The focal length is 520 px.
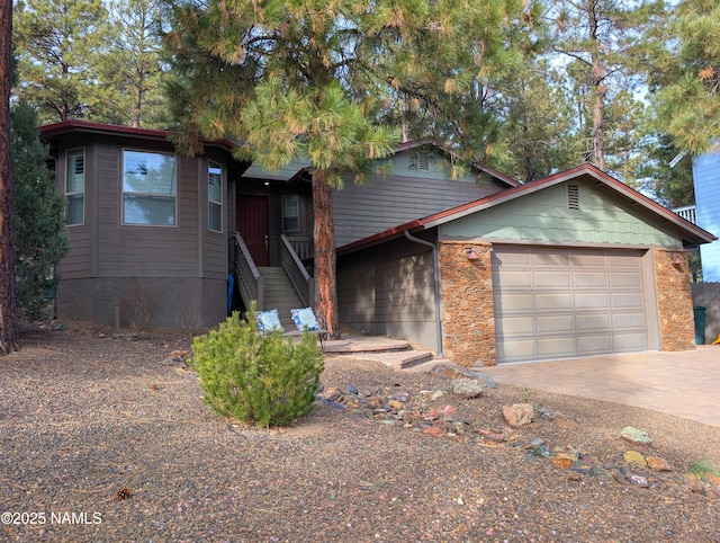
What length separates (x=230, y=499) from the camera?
2758mm

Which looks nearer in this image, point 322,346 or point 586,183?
point 322,346

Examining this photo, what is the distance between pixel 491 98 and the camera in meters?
20.3

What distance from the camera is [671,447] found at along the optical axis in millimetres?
4477

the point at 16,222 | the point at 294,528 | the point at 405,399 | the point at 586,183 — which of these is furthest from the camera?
the point at 586,183

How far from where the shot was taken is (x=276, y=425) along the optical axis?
405 cm

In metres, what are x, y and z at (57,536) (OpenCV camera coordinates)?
(-1.34, 1.18, 2.33)

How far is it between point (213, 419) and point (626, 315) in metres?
9.40

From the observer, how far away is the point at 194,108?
9.00 meters

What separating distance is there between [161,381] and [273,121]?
358 cm

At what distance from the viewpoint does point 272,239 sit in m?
14.0

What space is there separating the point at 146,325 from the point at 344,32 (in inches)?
243

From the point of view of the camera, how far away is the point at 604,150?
879 inches

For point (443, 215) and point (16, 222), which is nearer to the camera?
point (16, 222)

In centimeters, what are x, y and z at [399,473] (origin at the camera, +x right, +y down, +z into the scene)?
(25, 126, 327)

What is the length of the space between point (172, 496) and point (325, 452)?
1113 mm

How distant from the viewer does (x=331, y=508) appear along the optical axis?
9.09 feet

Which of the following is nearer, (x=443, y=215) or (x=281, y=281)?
(x=443, y=215)

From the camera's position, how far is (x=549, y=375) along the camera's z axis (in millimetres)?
8156

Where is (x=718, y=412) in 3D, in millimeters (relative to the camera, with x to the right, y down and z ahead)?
(4003, 1577, 5848)

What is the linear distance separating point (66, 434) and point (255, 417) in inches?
49.9

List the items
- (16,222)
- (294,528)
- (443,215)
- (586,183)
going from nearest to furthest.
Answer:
(294,528) < (16,222) < (443,215) < (586,183)

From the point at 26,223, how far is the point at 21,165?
32.2 inches
